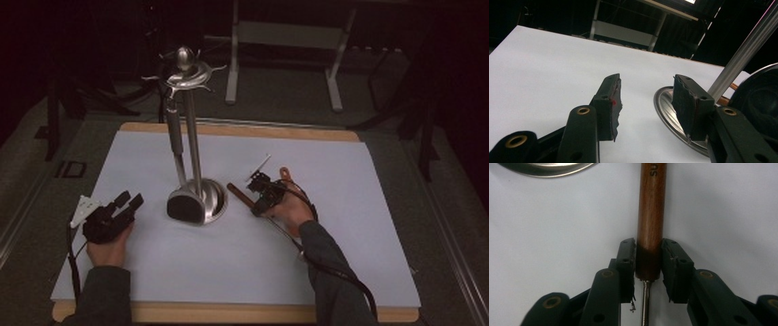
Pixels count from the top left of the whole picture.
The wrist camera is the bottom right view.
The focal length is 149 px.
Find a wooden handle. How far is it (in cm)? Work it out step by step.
Pixel: (652, 214)
Endpoints: (638, 220), (663, 222)
Span in the image = sqrt((663 - 638)^2 + (222 - 220)^2) = 25 px
Physical span: about 1.5 cm
Depth = focal length * physical span / span in the image = 149 * 1.5 / 25 = 8.9 cm
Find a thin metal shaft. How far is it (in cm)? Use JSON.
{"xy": [645, 306], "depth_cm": 9.4}
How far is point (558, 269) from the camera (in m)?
0.120
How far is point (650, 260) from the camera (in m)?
0.089
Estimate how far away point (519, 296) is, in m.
0.124
